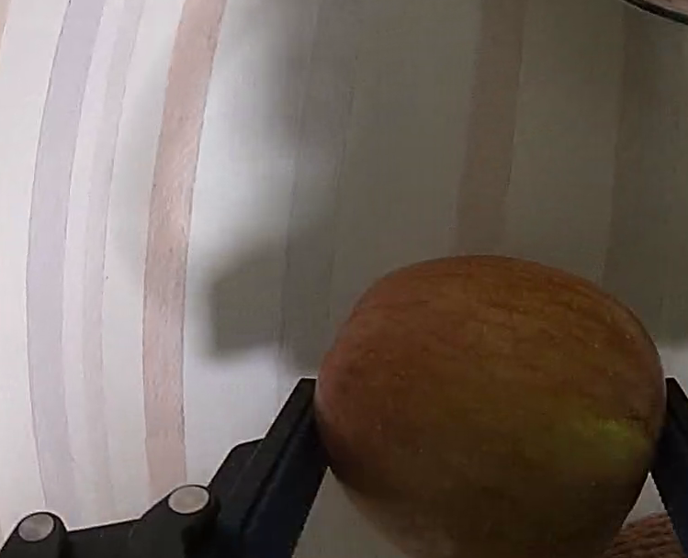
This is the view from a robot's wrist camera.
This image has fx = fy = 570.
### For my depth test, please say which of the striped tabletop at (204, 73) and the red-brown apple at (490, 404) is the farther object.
The striped tabletop is more distant.

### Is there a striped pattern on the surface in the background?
Yes, there is.

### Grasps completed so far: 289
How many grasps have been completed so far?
289 grasps

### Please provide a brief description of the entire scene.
A reddish-brown, apple-like fruit with a yellow-green patch sits between the black jaws of a gripper. Behind it is a pale surface with pinkish and greyish stripes, partly covered by shadow. A dark curved edge is visible in the top right corner, and a small piece of reddish-brown textured material appears at the bottom right.

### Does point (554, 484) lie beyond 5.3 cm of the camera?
Yes.

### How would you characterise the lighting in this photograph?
Uneven, with shadow over much of the scene.

